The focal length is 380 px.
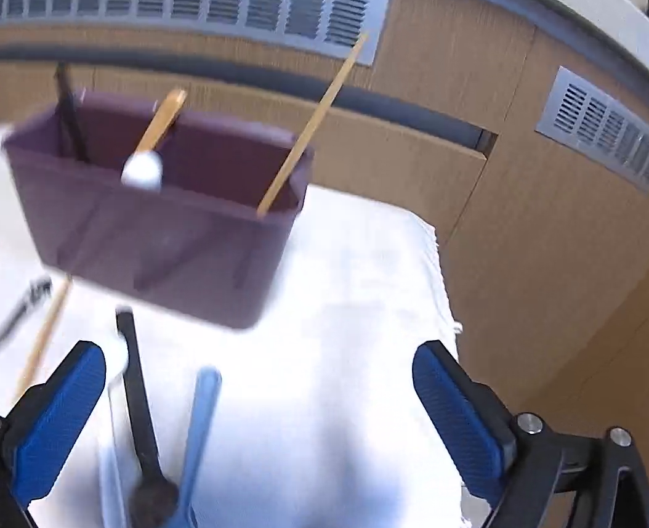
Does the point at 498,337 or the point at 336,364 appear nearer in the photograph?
the point at 336,364

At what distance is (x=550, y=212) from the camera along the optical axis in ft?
1.361

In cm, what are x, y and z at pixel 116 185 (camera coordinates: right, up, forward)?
(-10.3, 3.9, 16.6)

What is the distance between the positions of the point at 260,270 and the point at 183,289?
5.3 centimetres

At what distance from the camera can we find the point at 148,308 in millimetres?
237

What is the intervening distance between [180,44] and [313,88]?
139mm

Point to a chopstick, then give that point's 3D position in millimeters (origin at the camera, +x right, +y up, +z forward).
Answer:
(311, 124), at (-5, 76, 197)

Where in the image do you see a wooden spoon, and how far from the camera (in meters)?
(164,121), 0.214 meters

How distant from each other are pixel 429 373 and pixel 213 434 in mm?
143

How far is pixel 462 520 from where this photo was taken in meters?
0.199

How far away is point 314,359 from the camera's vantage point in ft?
0.808

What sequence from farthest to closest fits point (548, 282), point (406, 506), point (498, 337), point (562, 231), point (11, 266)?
point (498, 337)
point (548, 282)
point (562, 231)
point (11, 266)
point (406, 506)

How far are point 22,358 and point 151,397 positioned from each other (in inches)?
3.54

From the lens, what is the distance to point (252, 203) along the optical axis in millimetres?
255

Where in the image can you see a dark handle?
[68,112]

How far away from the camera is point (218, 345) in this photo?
0.235 meters

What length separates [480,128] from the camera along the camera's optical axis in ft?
1.183

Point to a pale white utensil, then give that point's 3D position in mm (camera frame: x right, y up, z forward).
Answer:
(111, 457), at (-108, -107, 161)

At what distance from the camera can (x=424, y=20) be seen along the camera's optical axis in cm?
28.8

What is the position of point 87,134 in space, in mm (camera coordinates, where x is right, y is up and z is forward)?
(-169, 93, 223)

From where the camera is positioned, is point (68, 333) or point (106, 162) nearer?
point (68, 333)
